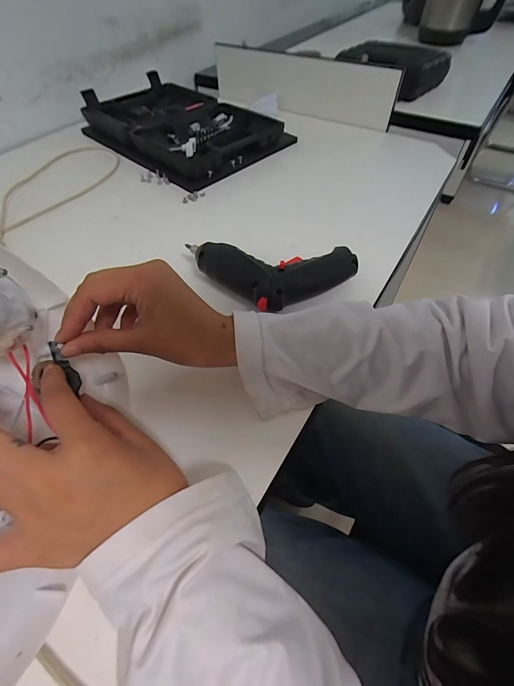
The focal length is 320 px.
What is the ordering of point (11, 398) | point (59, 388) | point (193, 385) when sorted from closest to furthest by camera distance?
point (59, 388) < point (11, 398) < point (193, 385)

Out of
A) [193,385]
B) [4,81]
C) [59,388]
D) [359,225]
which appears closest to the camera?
[59,388]

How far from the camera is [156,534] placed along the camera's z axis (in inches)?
6.83

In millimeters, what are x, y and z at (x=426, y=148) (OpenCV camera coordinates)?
(319, -366, 603)

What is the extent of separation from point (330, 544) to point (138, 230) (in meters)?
0.477

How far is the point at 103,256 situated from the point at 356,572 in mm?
482

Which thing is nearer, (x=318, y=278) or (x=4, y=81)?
(x=318, y=278)

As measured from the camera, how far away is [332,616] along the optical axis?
326 millimetres

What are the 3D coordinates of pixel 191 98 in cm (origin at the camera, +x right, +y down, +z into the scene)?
(-13.0, -48.8, 64.1)

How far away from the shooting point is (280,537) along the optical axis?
15.62 inches

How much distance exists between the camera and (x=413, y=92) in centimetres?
65.4

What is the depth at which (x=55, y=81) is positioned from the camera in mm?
609

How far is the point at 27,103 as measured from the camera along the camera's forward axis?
597 mm

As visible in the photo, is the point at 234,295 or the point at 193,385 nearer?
the point at 193,385

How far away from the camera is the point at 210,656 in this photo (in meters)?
0.152

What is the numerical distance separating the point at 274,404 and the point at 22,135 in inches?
27.99

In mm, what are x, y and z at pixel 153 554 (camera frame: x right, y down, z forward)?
(-55, 111, 170)

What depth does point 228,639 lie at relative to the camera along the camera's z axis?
0.156m

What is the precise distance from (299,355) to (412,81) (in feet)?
2.271

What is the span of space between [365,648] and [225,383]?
0.288 m

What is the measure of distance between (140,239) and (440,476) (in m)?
0.483

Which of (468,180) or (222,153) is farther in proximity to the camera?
(468,180)

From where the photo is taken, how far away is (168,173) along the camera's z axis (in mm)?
502
